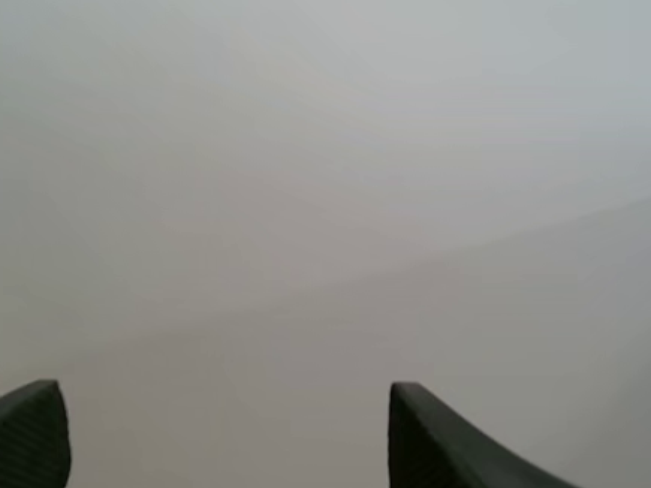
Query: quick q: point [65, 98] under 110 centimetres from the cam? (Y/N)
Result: Y.
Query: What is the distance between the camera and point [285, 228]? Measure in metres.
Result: 0.490
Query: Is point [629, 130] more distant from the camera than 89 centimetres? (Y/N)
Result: N.
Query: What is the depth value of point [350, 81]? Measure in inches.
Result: 19.0
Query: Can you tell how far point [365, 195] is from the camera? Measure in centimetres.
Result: 49.3
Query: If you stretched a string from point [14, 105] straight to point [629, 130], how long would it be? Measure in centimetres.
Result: 51.9
